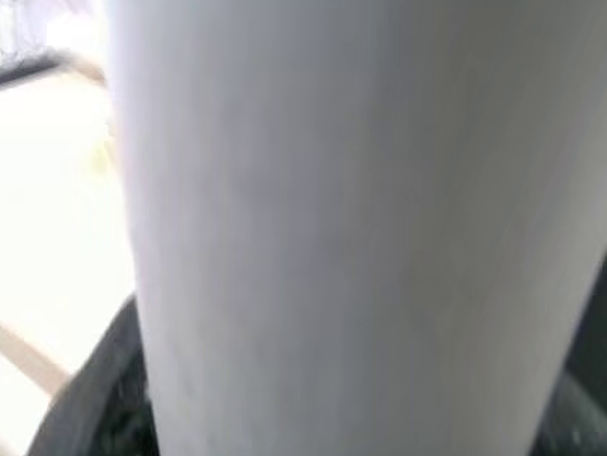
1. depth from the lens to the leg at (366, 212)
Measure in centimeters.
4.6 centimetres
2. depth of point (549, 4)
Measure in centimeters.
4.0 centimetres
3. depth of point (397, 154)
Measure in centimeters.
4.4 centimetres
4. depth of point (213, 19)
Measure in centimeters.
4.1 centimetres
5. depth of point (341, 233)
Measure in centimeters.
4.7 centimetres
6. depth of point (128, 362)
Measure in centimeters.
6.6 centimetres
